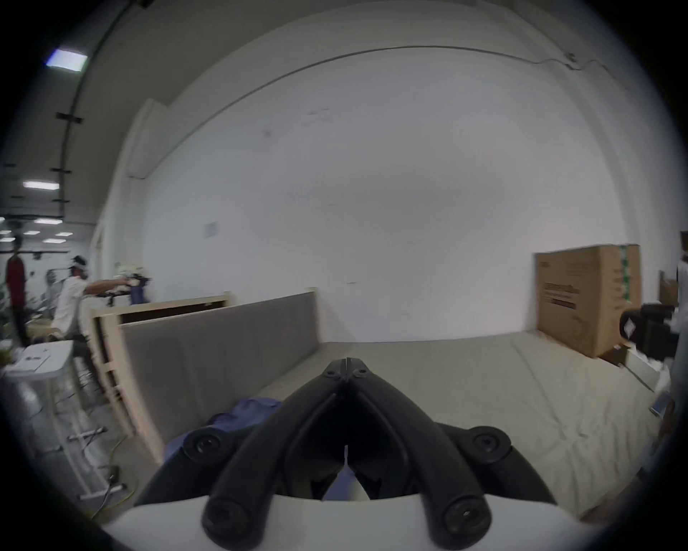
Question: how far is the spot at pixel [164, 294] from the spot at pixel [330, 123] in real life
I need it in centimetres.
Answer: 293.7 centimetres

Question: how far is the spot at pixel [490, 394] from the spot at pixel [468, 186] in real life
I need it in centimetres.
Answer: 115.1 centimetres

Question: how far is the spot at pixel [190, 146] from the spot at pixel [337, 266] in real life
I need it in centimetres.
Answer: 287.2 centimetres

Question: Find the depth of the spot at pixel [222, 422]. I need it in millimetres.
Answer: 434 millimetres

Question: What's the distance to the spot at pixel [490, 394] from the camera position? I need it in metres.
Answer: 0.487 metres

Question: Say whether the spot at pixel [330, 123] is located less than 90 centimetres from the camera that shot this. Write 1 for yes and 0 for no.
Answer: 0

